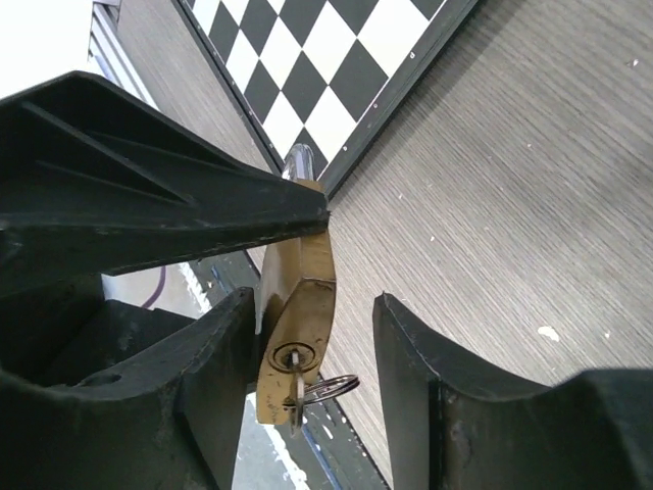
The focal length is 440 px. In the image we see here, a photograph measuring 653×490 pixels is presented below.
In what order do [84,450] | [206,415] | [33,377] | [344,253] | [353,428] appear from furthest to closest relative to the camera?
[353,428] → [344,253] → [33,377] → [206,415] → [84,450]

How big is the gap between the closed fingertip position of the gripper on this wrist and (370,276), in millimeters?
171

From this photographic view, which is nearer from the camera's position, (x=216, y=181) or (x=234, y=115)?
(x=216, y=181)

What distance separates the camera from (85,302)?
16.0 cm

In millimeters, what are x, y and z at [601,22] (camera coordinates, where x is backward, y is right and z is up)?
(-190, 119, 96)

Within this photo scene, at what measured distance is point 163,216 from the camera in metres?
0.10

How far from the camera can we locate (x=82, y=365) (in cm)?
15.1

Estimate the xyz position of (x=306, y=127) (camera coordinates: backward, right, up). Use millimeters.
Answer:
(-308, -14, 82)

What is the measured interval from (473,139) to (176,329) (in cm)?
18.1

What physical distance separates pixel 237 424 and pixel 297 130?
9.45 inches

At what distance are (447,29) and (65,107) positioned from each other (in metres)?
0.18

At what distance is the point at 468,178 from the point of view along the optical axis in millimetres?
248

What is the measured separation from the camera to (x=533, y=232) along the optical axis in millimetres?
228

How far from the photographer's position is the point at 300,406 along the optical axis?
14.1 cm

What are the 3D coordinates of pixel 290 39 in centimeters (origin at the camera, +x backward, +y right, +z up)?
(-30.3, -2.5, 14.2)

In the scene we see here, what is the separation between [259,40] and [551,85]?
21.1cm

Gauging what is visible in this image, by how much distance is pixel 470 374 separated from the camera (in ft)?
0.25

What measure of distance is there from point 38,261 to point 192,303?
1.545ft

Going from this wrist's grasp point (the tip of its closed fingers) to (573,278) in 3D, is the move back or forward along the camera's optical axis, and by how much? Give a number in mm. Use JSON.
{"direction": "forward", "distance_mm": 67}

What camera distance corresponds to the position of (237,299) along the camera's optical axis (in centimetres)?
12.9

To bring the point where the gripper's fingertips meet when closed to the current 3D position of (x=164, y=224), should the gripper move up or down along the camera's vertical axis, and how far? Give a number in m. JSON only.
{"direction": "up", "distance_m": 0.022}

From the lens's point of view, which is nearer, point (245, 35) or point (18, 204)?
point (18, 204)

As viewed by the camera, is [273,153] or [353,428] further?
[353,428]

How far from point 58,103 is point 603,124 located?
21.1 centimetres

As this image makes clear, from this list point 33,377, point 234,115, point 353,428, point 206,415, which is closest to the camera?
point 206,415

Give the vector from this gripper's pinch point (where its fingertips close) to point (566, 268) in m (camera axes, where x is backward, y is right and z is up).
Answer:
(-0.069, 0.124, 0.005)

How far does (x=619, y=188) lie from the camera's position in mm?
196
